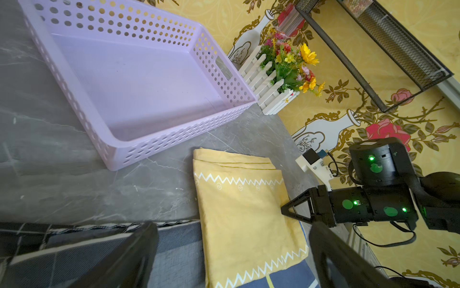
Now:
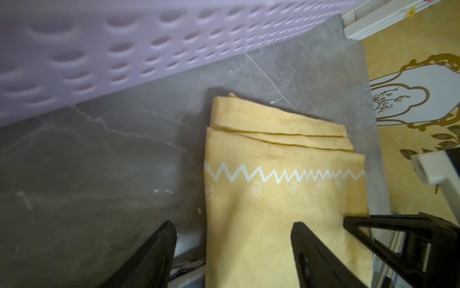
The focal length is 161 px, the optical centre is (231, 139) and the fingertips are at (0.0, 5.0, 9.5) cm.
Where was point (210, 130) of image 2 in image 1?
[194, 160]
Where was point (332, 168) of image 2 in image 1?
[265, 179]
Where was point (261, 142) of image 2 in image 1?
[217, 165]
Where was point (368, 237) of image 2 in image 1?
[294, 213]
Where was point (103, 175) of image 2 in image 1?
[157, 181]
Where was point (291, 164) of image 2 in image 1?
[236, 175]
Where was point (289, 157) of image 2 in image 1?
[233, 171]
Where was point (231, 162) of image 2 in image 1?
[204, 172]
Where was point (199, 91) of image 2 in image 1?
[189, 149]
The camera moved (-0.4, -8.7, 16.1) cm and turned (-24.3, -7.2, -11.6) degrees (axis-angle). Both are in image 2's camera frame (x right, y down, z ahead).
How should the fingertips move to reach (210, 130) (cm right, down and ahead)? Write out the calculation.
Same point in image 1: (194, 160)
Lens distortion: small, but non-square pixels can throw off triangulation
Depth by eye ~ 11.9 cm
Right of the camera = (x - centre x) * depth / focal length = (210 - 231) * 11.9 / 161 = -1.6 cm
Down from the camera = (y - centre y) * depth / focal length = (130 - 139) * 11.9 / 161 = -0.7 cm
From the fingertips = (right, down, depth) - fingertips = (-1.6, -0.7, 11.9) - (0.0, 5.0, 9.5) = (-1.6, -5.7, 2.4) cm
Is that point where the fingertips would close? no
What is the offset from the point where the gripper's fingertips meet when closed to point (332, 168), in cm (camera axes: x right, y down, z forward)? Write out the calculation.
Same point in image 1: (265, 179)
Lens distortion: small
Without the rotation = (265, 179) rotated by (24.3, 7.2, 11.6) degrees = (284, 118)
Disparity in y = 118 - 168 = -50 px
Pixels from centre = 118 - 139 = -21 px
Depth = (focal length * move down - pixels from centre * move ahead) / disparity = (161 * (-8.7) - (-21) * 16.1) / (-50) = (-1400.7 - (-338.1)) / (-50) = -1062.6 / (-50) = 21.3 cm
Right of the camera ~ 13.4 cm
Down from the camera ~ 3.6 cm
From the fingertips = (right, down, depth) - fingertips = (13.4, 3.6, 21.3) - (0.0, 5.0, 9.5) = (13.4, -1.4, 11.8) cm
Is that point where the fingertips would close? no
